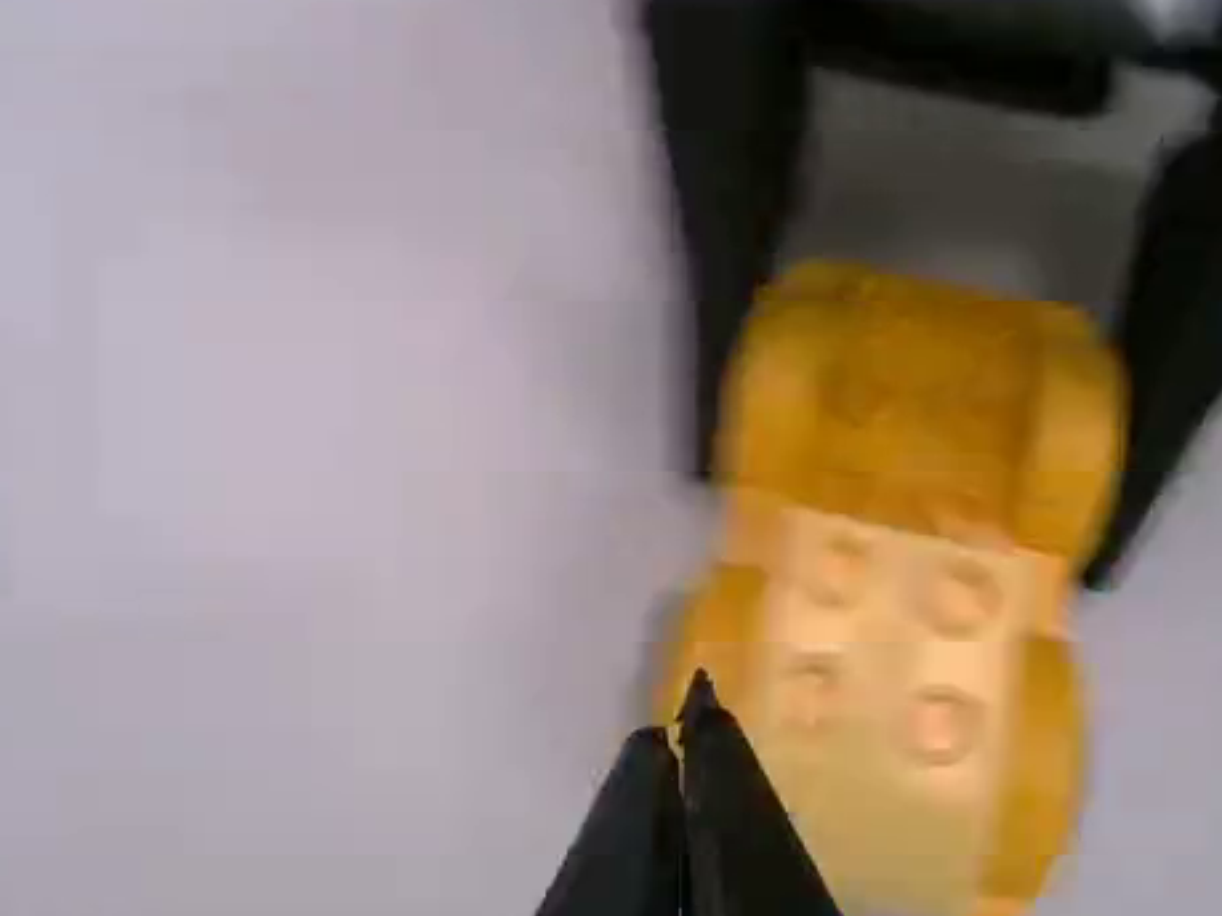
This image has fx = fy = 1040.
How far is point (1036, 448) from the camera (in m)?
0.143
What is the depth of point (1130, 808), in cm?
16.7
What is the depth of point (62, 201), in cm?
23.8
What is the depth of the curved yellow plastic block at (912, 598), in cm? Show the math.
Real size ≈ 5.0 cm
Edge pixels: (719, 560), (1066, 630)
Size in pixels = √((1066 - 719)² + (630 - 560)²) = 354 px
Distance from the camera = focal length × real size / size in pixels = 1040 × 5.0 / 354 = 14.7 cm
